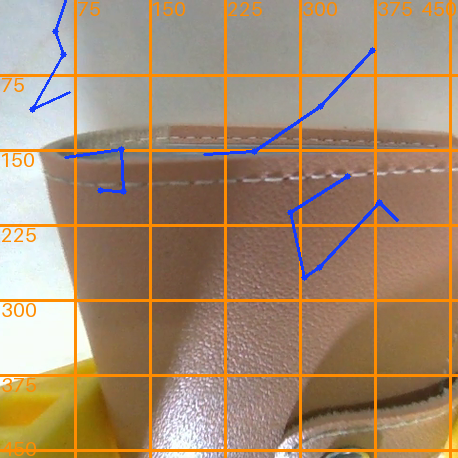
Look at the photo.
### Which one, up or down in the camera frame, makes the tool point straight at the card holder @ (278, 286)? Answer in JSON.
{"answer": "up"}

